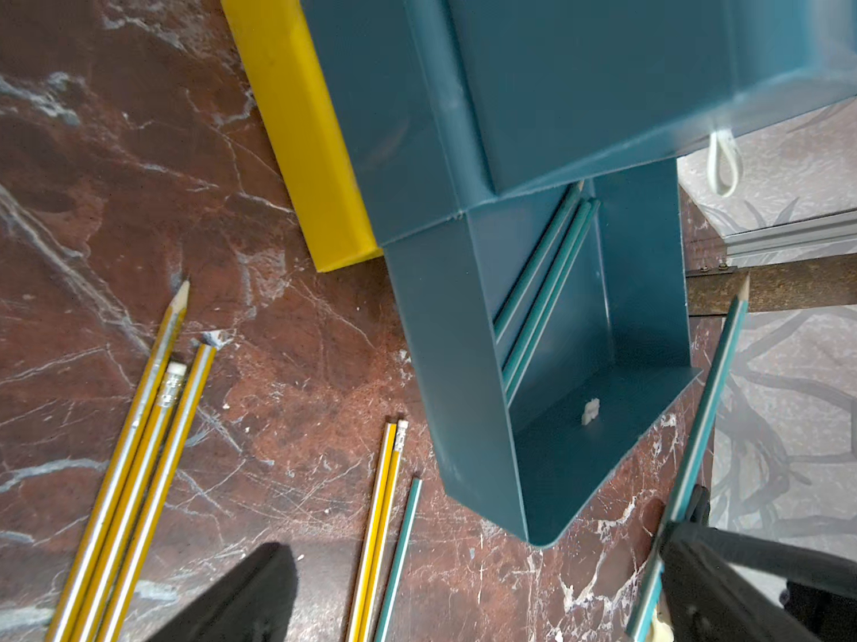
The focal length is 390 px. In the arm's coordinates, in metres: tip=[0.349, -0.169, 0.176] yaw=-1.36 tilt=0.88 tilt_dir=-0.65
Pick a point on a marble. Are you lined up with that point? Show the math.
Marble: at (107, 187)
Spot straight below the gripper: (280, 454)
Gap right in the image ≈ -0.074 m
Gap up in the image ≈ 0.120 m
Image right, in the arm's axes = (cos(yaw), sin(yaw)) = (cos(-1.36), sin(-1.36)) = (0.209, -0.978)
Image up, in the arm's axes = (-sin(yaw), cos(yaw)) = (0.978, 0.209)
Move = gap right * image right + gap up * image up = -0.074 * (0.209, -0.978) + 0.120 * (0.978, 0.209) = (0.102, 0.097) m
Goal = tip + move = (0.349, -0.169) + (0.102, 0.097) = (0.451, -0.072) m
Distance to move = sqrt(0.102^2 + 0.097^2) = 0.141 m
Lined up (within 0.02 m)? 0.141 >= 0.02, so no
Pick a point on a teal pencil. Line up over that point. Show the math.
Teal pencil: at (689, 469)
Spot straight below the gripper: (280, 454)
Gap right in the image ≈ 0.115 m
Gap up in the image ≈ 0.003 m
Image right, in the arm's axes = (cos(yaw), sin(yaw)) = (cos(-1.36), sin(-1.36)) = (0.209, -0.978)
Image up, in the arm's axes = (-sin(yaw), cos(yaw)) = (0.978, 0.209)
Move = gap right * image right + gap up * image up = 0.115 * (0.209, -0.978) + 0.003 * (0.978, 0.209) = (0.027, -0.112) m
Goal = tip + move = (0.349, -0.169) + (0.027, -0.112) = (0.376, -0.281) m
Distance to move = sqrt(0.027^2 + (-0.112)^2) = 0.115 m
Already lined up (within 0.02 m)? 0.115 >= 0.02, so no
